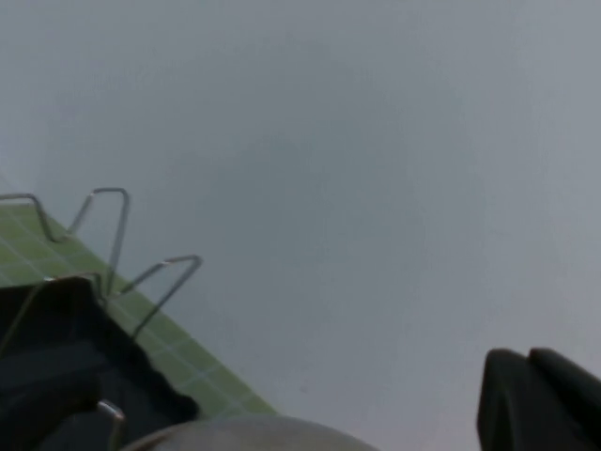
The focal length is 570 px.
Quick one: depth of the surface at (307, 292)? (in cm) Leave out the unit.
55.3
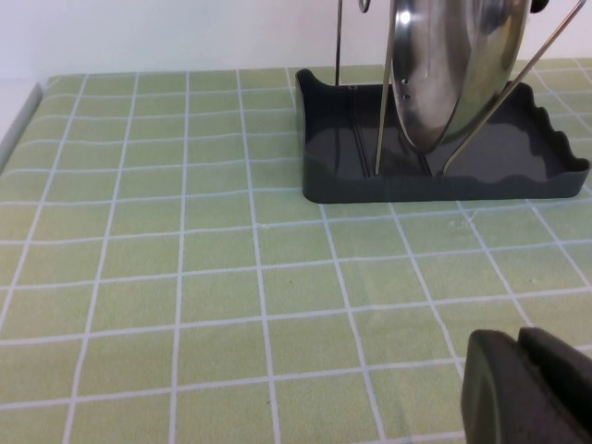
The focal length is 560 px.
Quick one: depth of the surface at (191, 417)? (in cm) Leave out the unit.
28.7
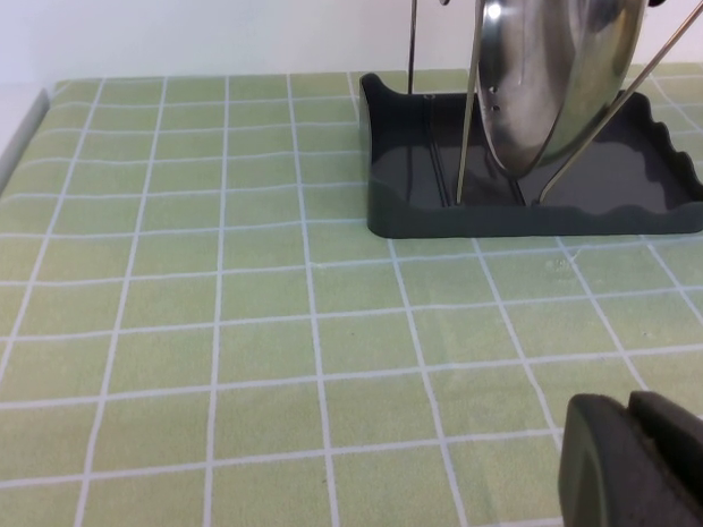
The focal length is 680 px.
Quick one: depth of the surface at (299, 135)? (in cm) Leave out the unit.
53.1
